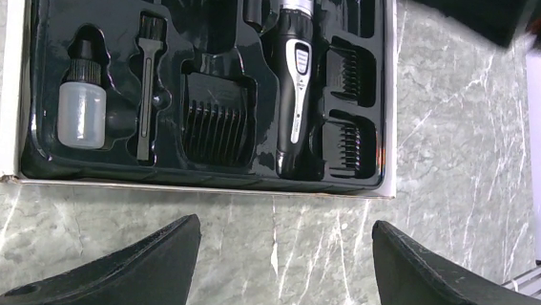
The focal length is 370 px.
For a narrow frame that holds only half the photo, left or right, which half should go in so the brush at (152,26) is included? Left
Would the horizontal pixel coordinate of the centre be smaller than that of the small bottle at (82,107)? No
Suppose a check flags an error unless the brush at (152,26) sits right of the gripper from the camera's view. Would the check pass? No
